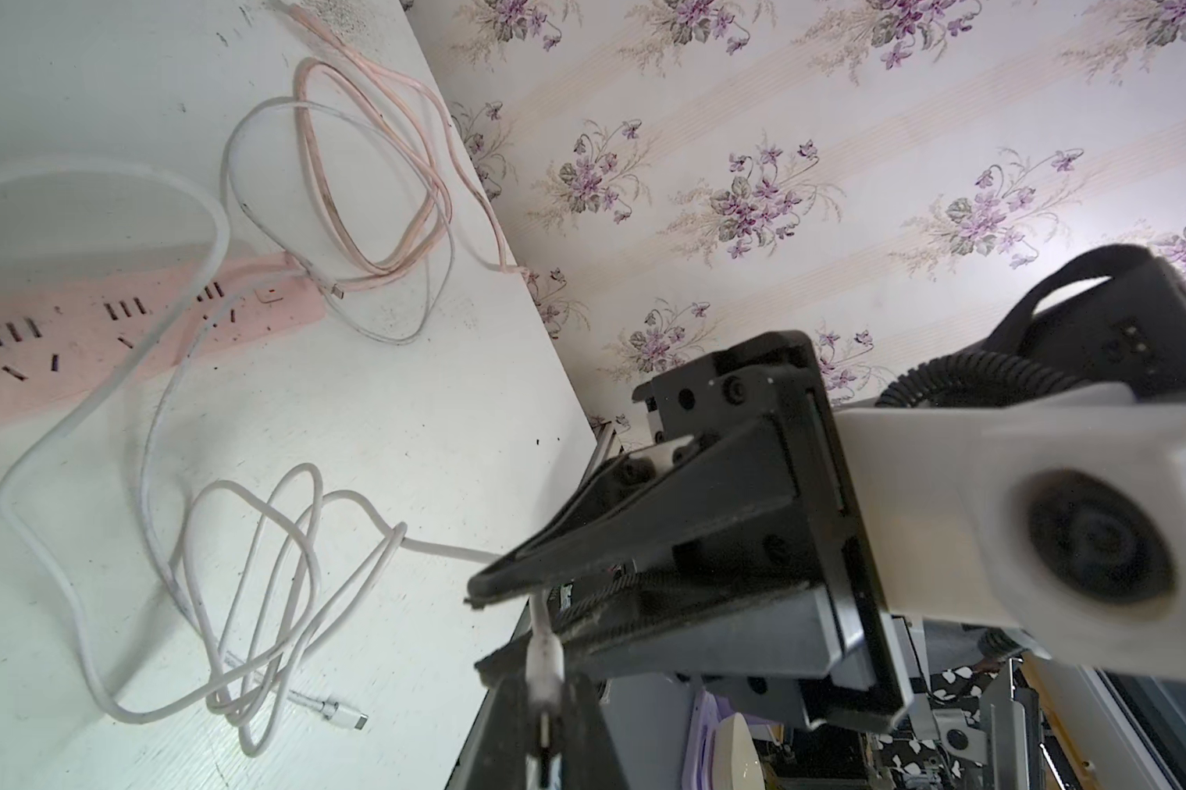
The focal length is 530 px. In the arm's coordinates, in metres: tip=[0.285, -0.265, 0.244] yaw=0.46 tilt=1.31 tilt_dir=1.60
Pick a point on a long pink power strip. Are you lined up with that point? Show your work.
Long pink power strip: pixel (69, 328)
Where the gripper would land if lowered straight down: (39, 748)
Offset right in the image ≈ -0.062 m (as if seen from straight overhead; perspective puts the point's pixel right of the landing spot)
Offset up in the image ≈ 0.138 m
Image right, in the arm's axes = (cos(yaw), sin(yaw)) = (cos(0.46), sin(0.46)) = (0.896, 0.444)
Image up, in the arm's axes = (-sin(yaw), cos(yaw)) = (-0.444, 0.896)
Move = offset right · image right + offset up · image up = -0.062 · (0.896, 0.444) + 0.138 · (-0.444, 0.896) = (-0.117, 0.096) m
New position = tip + move = (0.285, -0.265) + (-0.117, 0.096) = (0.168, -0.169) m
Distance to move = √((-0.117)² + 0.096²) = 0.151 m
Lined up (within 0.02 m)? 0.151 ≥ 0.02, so no
